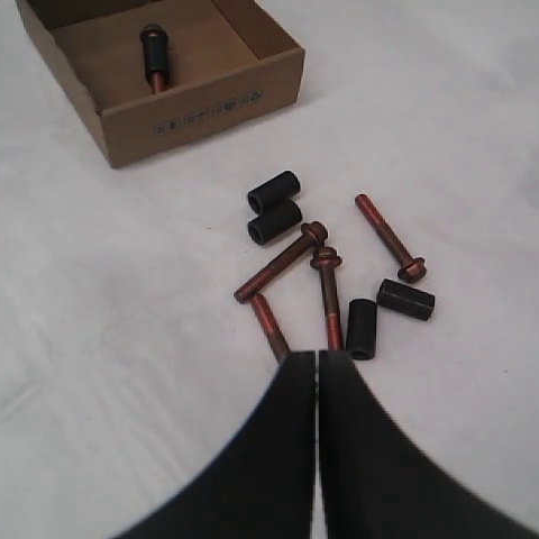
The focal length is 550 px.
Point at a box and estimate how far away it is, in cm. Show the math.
Position in the image: (203, 110)
Edge pixels: (58, 84), (300, 84)
Span in pixels = 300 - 58 = 242 px
Physical span ≈ 16.8 cm
Depth = focal length * physical span / span in pixels = 550 * 16.8 / 242 = 38.2 cm
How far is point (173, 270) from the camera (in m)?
0.344
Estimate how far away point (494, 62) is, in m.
0.501
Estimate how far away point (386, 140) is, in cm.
43.2
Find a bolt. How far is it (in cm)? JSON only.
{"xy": [271, 326], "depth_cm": 32.5}
